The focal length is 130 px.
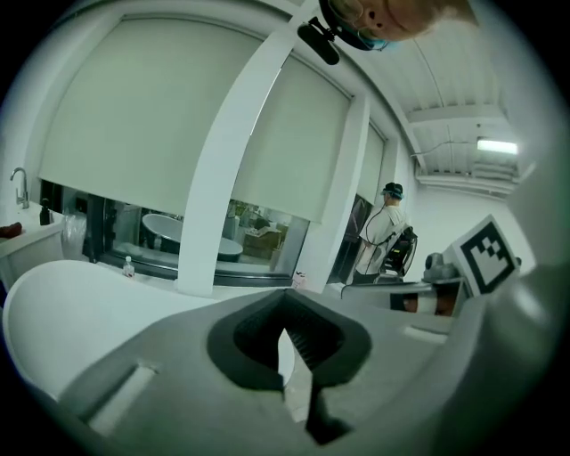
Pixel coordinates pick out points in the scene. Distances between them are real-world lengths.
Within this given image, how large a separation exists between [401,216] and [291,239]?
3.481 feet

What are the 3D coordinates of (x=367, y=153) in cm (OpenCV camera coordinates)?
(101.8, -90.4, 138.9)

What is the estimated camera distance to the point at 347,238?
1.567 meters

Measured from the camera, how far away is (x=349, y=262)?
5.470 ft

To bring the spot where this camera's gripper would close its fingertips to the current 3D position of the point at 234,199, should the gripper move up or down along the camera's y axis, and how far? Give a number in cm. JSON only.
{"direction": "up", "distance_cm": 22.5}

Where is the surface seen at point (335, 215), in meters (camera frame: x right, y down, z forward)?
(0.428, -0.090, 1.099)

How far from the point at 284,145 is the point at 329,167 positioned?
1.524ft

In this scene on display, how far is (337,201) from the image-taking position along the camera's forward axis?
1.100 metres

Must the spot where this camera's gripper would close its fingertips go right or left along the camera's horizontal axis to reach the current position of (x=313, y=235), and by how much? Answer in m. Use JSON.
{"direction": "right", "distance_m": 0.252}

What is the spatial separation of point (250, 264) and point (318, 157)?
46.80 inches

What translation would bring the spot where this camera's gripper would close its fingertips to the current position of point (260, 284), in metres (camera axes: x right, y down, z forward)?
(-0.238, 0.493, 1.080)

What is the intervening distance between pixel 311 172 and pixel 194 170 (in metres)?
0.845

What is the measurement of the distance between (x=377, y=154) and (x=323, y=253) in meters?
1.558

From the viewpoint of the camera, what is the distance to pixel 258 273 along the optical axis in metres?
1.237

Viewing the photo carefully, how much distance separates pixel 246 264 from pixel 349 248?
1278 millimetres

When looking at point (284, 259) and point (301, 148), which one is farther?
point (284, 259)

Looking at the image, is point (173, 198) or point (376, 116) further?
point (376, 116)

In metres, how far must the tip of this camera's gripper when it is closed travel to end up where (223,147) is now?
0.760

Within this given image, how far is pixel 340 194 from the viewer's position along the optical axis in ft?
3.583

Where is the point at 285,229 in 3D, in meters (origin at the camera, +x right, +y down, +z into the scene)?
(0.004, 0.029, 1.375)

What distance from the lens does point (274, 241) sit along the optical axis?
1.338 meters

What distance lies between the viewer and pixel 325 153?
1.079m

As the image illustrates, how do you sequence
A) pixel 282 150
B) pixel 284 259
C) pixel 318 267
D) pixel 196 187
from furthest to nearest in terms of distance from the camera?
pixel 284 259, pixel 318 267, pixel 282 150, pixel 196 187

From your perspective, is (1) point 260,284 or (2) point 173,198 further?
(1) point 260,284

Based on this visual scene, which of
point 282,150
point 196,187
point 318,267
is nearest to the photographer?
point 196,187

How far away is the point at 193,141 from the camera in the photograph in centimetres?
62.7

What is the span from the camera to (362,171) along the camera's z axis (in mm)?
1394
